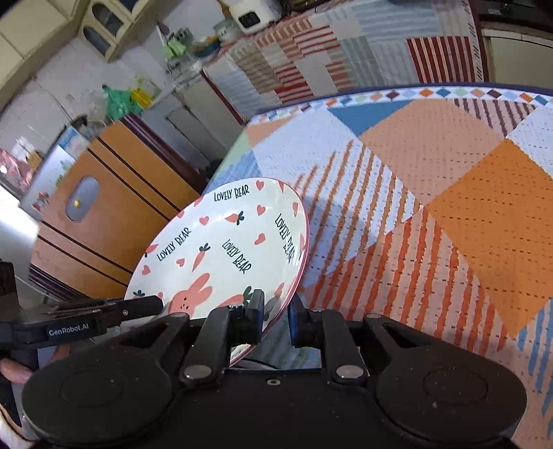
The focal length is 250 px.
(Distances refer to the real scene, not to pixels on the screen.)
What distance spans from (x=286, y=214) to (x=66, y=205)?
0.47 m

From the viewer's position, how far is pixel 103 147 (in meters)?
0.41

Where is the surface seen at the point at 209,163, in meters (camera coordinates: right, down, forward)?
(-0.533, -0.662, 2.104)

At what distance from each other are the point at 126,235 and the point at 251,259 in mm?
397

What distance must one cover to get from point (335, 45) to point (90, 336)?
3.680 feet

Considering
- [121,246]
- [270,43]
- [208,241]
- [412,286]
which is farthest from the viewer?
[270,43]

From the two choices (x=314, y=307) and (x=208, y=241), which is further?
(x=208, y=241)

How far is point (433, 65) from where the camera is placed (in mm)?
650

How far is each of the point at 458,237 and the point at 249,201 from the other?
0.569 feet

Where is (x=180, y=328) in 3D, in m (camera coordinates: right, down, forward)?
(-0.031, 0.030, 0.080)

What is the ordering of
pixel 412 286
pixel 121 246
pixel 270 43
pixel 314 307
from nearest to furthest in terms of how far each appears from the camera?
1. pixel 412 286
2. pixel 314 307
3. pixel 121 246
4. pixel 270 43

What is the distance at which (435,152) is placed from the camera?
0.629 feet

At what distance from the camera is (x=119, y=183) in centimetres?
44.5

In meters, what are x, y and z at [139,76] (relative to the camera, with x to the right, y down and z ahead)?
(-1.163, -1.439, 1.694)

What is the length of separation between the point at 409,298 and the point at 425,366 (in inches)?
4.53

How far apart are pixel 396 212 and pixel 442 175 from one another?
56mm

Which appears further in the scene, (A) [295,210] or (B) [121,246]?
(B) [121,246]

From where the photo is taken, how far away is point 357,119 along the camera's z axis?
272 millimetres

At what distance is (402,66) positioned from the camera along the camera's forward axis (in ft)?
2.38

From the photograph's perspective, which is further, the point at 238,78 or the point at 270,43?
the point at 238,78

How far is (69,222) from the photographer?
1.292 ft

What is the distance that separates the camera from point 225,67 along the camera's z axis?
110.0cm

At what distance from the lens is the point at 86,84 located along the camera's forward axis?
4.649 ft
